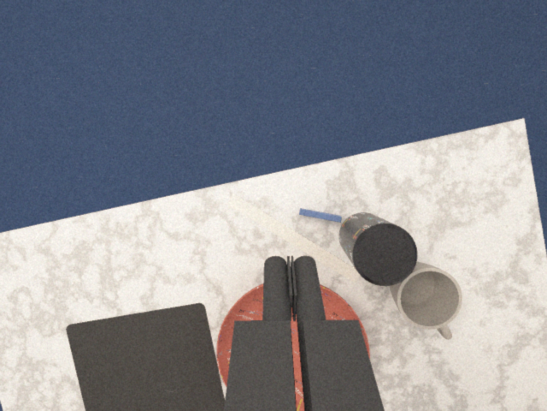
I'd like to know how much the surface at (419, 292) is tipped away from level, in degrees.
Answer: approx. 0 degrees
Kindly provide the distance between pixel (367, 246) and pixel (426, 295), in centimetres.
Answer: approx. 18 cm
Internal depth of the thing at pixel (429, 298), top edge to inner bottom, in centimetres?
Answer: approx. 6 cm
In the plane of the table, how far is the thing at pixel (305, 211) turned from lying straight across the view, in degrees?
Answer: approx. 10 degrees
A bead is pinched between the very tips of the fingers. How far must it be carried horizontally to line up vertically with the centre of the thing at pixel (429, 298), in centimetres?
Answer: approx. 19 cm
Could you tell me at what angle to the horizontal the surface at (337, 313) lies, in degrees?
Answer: approx. 34 degrees
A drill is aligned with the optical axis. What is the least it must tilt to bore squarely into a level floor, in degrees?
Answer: approx. 6 degrees
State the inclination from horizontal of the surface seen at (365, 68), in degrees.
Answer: approx. 0 degrees
